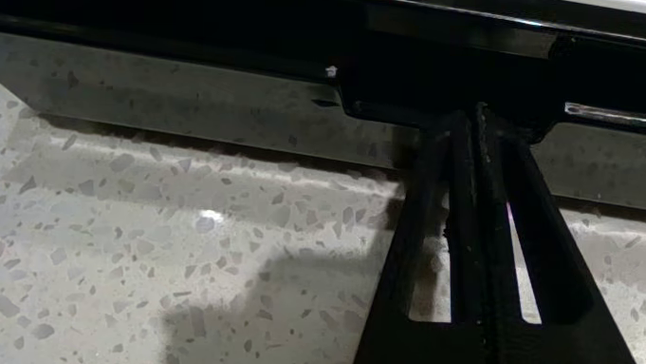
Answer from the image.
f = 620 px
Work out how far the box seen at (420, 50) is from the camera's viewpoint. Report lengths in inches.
4.8 in

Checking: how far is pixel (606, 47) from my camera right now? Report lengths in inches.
4.2 in

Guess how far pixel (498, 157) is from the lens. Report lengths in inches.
4.4 in

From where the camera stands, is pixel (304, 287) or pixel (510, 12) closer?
Pixel (510, 12)

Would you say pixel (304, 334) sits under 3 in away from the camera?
No

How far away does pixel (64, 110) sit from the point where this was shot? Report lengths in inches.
6.6 in

